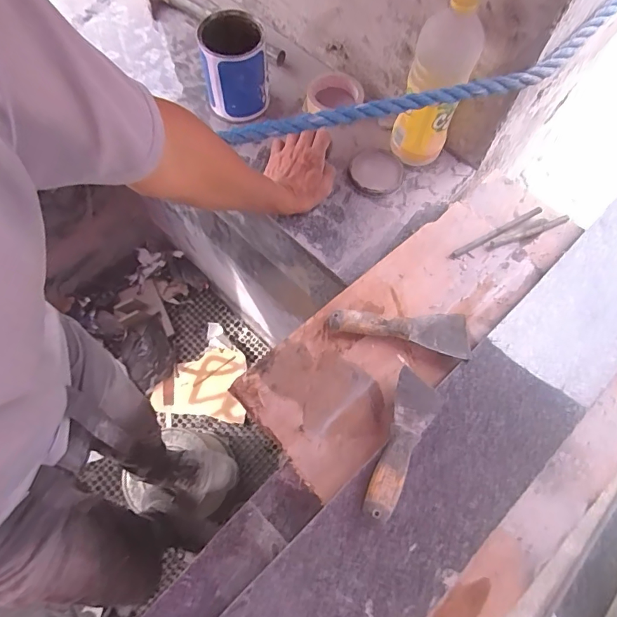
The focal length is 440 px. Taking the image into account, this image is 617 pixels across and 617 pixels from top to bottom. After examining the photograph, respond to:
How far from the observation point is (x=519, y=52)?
1.842 feet

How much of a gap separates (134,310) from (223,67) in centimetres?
131.4

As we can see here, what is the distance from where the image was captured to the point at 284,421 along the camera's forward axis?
0.542 metres

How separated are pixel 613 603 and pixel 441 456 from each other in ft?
2.246

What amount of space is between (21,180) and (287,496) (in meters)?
0.422

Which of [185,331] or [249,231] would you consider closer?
[249,231]

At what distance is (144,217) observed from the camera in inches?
69.22

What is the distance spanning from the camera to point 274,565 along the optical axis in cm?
46.2

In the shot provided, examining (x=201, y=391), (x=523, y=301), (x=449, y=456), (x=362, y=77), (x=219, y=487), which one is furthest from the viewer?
(x=201, y=391)

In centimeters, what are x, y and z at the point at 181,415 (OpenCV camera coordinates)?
(-49.4, 41.5, 171.6)

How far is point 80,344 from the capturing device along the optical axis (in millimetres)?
579

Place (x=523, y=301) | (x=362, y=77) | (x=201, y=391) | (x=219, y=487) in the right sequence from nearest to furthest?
(x=523, y=301)
(x=362, y=77)
(x=219, y=487)
(x=201, y=391)

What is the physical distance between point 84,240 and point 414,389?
1554mm

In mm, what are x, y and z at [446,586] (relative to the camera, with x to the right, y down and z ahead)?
(142, 287, 456)

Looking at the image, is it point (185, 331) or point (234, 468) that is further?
point (185, 331)

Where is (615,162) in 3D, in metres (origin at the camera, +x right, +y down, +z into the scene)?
(1.042, -0.497, 1.500)

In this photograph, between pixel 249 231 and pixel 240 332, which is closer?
pixel 249 231

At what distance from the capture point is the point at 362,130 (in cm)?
74.6

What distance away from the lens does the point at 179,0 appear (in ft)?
2.776

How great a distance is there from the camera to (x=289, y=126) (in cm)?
56.0

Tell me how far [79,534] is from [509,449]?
590 mm

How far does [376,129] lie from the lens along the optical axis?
753 mm

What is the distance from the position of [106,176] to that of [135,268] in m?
1.645
